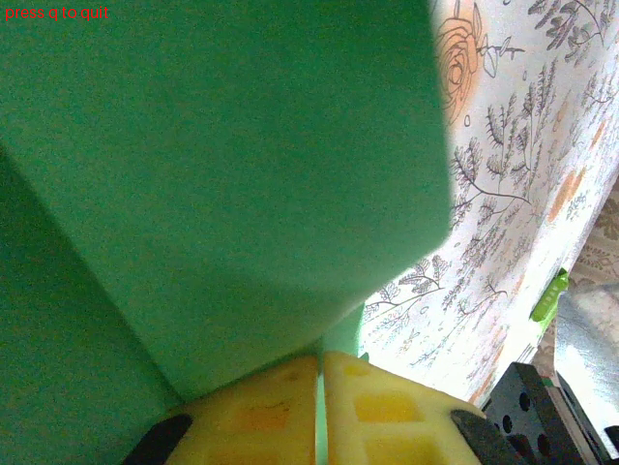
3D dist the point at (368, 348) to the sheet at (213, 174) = 0.082 m
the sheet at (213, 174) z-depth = 0.056 m
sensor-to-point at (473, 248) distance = 0.156 m
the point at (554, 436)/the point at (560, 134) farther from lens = the point at (560, 134)
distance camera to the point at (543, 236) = 0.268 m
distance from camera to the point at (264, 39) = 0.054 m
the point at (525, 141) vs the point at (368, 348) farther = the point at (525, 141)
